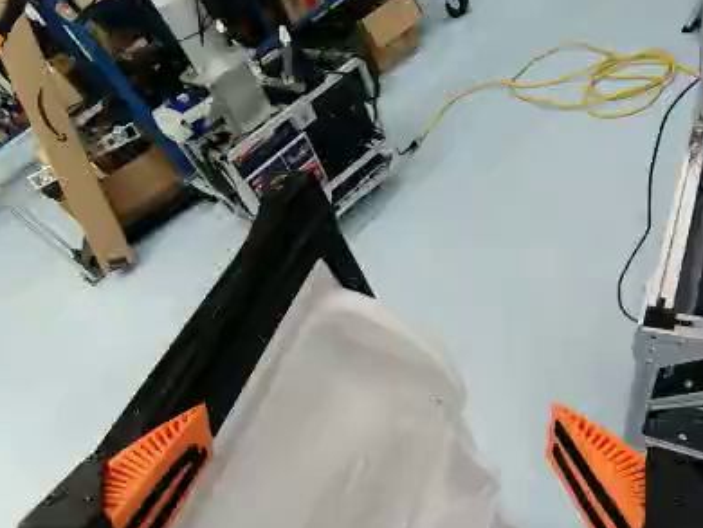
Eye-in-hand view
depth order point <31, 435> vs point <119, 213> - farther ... Point <119, 213>.
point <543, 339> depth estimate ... 1.0 m.
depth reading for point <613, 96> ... 1.6 m.
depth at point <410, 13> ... 2.4 m.
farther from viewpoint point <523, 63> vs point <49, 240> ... Point <49, 240>.
